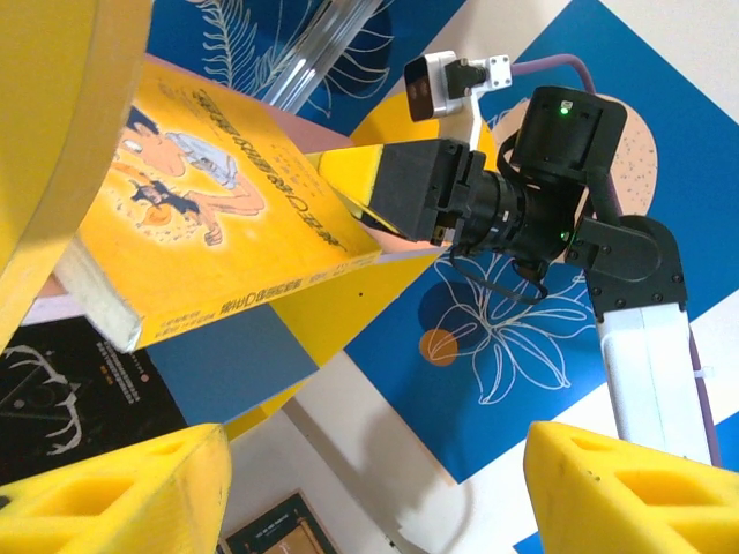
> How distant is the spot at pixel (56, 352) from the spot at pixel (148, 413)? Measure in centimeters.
Measured in 3D, the distance from the spot at pixel (148, 413) to the spot at pixel (56, 352) is 8.5 cm.
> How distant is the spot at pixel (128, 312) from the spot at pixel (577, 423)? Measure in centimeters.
Measured in 3D, the distance from the spot at pixel (577, 423) to the spot at pixel (128, 312) is 67.5 cm.
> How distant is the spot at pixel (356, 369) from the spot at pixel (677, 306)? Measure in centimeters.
Measured in 3D, the distance from the spot at pixel (677, 306) to the spot at pixel (356, 369) is 54.8 cm.
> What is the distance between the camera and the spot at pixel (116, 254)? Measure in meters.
The spot at pixel (116, 254) sits 0.139 m from the camera.
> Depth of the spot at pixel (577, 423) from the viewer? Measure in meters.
The distance from the camera to the spot at pixel (577, 423) is 0.658 m.
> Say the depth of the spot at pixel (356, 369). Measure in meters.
The spot at pixel (356, 369) appears at a camera distance of 0.780 m.
